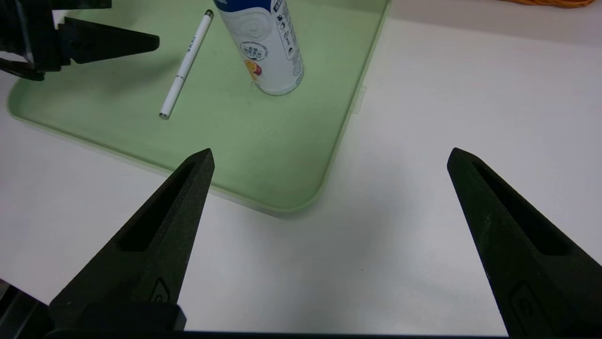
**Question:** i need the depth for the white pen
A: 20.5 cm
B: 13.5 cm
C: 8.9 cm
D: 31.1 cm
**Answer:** D

